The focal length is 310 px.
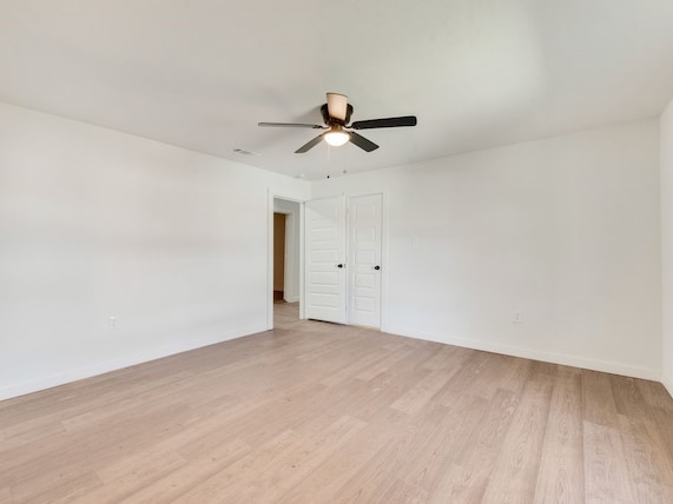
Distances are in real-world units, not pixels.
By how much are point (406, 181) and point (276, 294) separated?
5.09m

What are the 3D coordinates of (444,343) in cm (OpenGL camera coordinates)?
(146, -123, -427)

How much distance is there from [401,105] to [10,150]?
3.42 m

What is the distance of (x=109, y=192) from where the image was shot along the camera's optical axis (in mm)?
3246

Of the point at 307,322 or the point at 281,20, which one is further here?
the point at 307,322

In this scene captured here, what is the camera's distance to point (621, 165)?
3.22 metres

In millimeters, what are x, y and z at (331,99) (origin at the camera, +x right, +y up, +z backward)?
(-38, 1130, -2324)

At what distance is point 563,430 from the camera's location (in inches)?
88.1

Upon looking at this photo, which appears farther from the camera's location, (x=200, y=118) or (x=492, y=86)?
(x=200, y=118)

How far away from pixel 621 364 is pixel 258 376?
11.9 feet

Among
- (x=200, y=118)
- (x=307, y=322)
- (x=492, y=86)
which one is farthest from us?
(x=307, y=322)

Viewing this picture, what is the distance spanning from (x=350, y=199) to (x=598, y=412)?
3917 millimetres

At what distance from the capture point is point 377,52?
2.03 metres

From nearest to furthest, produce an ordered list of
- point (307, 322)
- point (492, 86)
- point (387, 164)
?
1. point (492, 86)
2. point (387, 164)
3. point (307, 322)

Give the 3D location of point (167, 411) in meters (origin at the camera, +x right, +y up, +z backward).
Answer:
(-1.32, -1.25, -2.43)

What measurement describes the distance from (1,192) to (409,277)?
4.49 m

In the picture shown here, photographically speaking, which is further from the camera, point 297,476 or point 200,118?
point 200,118

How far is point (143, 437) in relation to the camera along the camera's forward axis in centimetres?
209

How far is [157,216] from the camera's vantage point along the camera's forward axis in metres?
3.64

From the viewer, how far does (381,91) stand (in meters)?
2.49

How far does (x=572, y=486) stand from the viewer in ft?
5.60

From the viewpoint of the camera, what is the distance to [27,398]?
2.64 metres

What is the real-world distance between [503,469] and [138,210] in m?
3.98
